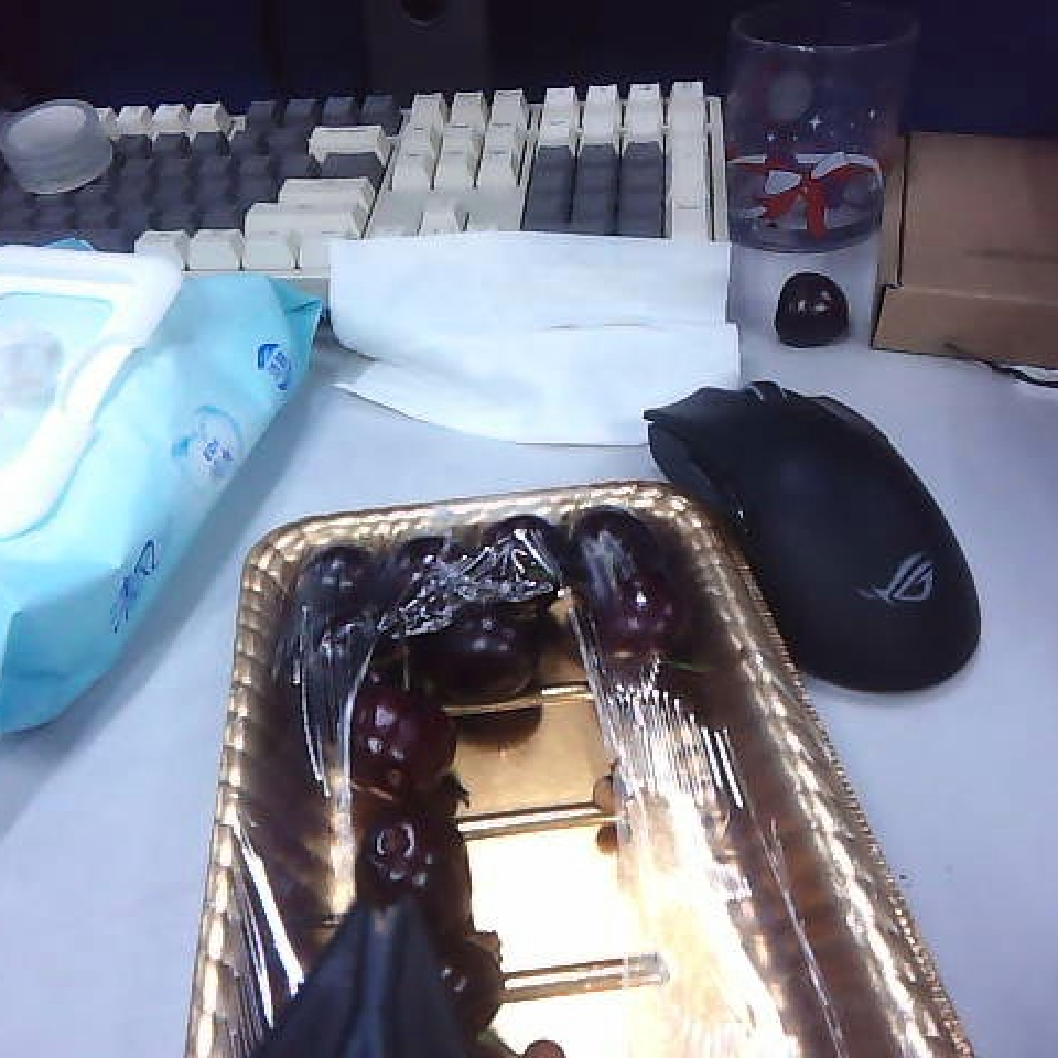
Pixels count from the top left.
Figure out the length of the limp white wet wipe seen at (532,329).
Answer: Around 0.154 metres, longest side.
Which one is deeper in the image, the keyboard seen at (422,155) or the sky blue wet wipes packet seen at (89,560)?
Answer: The keyboard is farther.
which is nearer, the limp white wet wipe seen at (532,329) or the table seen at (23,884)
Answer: The table.
